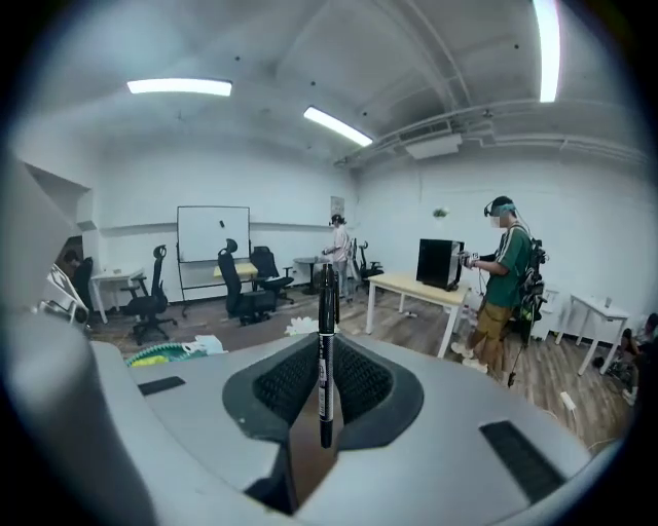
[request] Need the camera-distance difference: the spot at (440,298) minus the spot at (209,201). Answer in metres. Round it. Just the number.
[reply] -1.2
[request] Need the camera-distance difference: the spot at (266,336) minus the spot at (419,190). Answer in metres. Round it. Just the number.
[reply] -2.2
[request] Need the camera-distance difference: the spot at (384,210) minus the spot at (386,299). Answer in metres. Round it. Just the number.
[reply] 0.6
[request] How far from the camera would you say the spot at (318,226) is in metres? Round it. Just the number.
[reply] 3.7
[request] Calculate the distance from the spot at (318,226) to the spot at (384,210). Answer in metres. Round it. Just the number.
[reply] 1.7
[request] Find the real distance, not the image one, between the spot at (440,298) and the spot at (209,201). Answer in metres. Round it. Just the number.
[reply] 3.6
